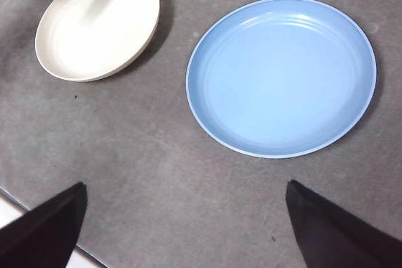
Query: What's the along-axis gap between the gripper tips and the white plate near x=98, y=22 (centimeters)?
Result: 41.0 cm
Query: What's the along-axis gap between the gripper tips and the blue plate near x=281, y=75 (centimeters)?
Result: 25.9 cm
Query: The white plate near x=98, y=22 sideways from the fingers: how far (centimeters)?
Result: left by 13.5 cm
